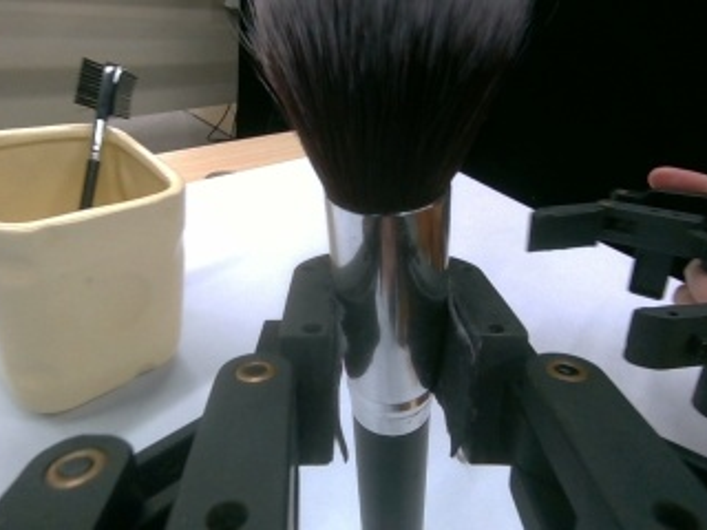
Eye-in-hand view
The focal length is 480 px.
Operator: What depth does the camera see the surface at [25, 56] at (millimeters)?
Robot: 1226 mm
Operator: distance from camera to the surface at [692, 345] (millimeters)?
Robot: 170 mm
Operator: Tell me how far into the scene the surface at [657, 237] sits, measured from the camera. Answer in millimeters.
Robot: 246 mm
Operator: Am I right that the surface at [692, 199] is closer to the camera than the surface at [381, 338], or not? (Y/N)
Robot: N
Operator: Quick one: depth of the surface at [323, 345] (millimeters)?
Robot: 75 mm
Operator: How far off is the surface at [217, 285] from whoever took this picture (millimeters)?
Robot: 322 mm
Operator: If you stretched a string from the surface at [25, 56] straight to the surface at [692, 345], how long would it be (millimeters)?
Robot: 1553 mm
